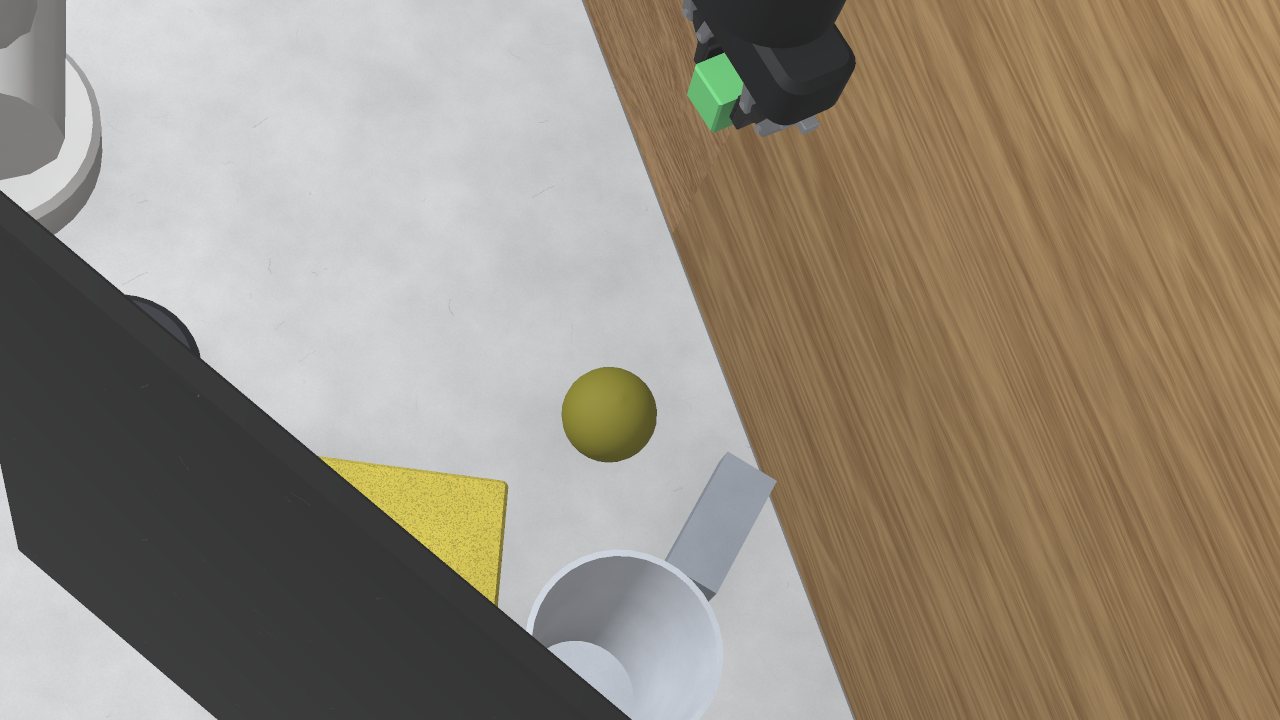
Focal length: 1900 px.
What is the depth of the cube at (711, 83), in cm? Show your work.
Actual span: about 3.1 cm
Opposite edges: (699, 63), (730, 113)
Span in the image = sqrt((730 - 699)^2 + (113 - 63)^2) = 59 px
Depth = focal length * actual span / span in the image = 1900 * 3.1 / 59 = 99.8 cm
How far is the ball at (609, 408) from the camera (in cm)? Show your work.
Actual span: about 4.8 cm
Opposite edges: (609, 367), (609, 462)
Span in the image = 462 - 367 = 95 px
Depth = focal length * actual span / span in the image = 1900 * 4.8 / 95 = 96.0 cm
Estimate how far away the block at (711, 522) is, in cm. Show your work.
Actual span: about 3.1 cm
Opposite edges: (692, 512), (744, 541)
Span in the image = sqrt((744 - 692)^2 + (541 - 512)^2) = 60 px
Depth = focal length * actual span / span in the image = 1900 * 3.1 / 60 = 98.2 cm
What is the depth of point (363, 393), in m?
0.97
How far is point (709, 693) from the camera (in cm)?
84.4
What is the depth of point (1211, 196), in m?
1.17
